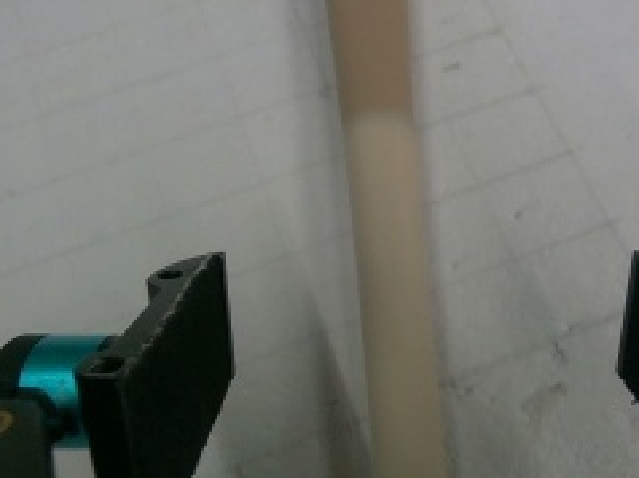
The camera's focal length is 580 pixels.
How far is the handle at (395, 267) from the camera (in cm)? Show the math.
Actual size: about 1.6 cm
Edge pixels: (358, 271), (430, 265)
Size in the image = sqrt((430 - 358)^2 + (271 - 265)^2) = 72 px
Depth = focal length * actual size / size in the image = 580 * 1.6 / 72 = 12.9 cm
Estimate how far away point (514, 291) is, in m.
0.126
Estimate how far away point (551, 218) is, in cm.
13.1
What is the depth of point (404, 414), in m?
0.117
